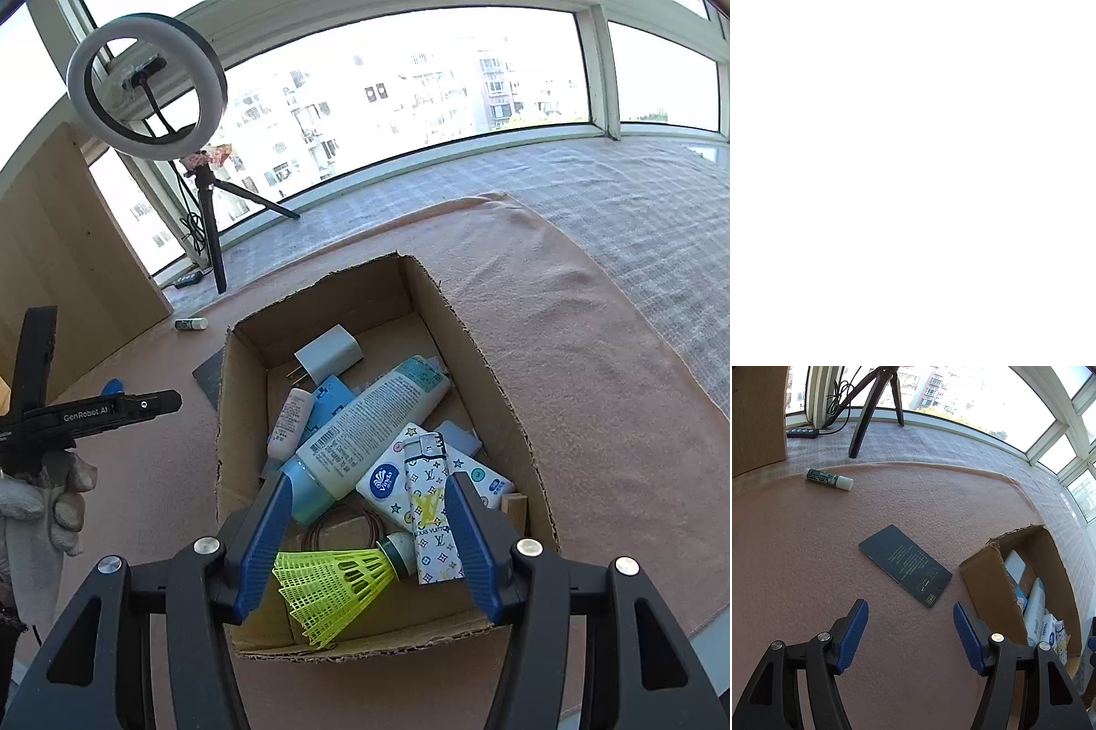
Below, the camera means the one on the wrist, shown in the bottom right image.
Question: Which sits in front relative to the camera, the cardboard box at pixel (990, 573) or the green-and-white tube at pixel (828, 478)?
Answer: the cardboard box

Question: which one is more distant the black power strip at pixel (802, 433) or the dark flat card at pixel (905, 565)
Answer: the black power strip

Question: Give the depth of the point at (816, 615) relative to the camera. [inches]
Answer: 5.1 in

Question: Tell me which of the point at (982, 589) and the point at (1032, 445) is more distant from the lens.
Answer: the point at (1032, 445)

